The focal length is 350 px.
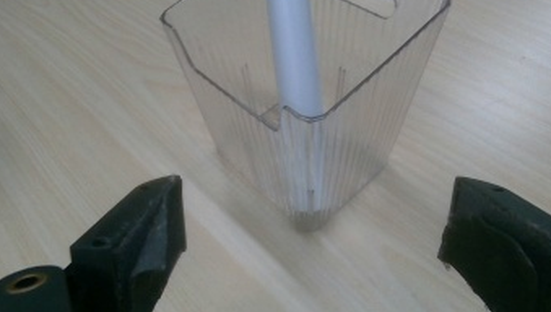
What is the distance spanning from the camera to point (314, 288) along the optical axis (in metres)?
0.197

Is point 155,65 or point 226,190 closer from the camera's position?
point 226,190

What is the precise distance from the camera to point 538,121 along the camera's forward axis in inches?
10.28

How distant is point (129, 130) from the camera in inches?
11.09

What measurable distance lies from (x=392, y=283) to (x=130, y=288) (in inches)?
6.54

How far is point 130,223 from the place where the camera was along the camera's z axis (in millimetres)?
71

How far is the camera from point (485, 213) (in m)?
0.081

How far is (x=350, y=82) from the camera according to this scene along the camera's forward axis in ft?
0.755

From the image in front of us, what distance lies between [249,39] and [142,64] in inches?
5.82

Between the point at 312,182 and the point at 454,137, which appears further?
the point at 454,137

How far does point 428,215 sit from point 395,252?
3.5 centimetres

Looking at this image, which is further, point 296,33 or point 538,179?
point 538,179

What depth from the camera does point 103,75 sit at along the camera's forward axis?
1.070ft

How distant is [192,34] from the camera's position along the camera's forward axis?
0.199 meters

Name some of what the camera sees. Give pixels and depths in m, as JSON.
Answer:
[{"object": "cup", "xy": [358, 121], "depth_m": 0.155}]

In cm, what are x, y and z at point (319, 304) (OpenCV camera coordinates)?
(2.4, 8.3, 19.2)

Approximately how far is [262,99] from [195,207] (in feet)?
0.312

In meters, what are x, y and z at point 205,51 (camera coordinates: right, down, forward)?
(-0.041, -0.061, 0.211)
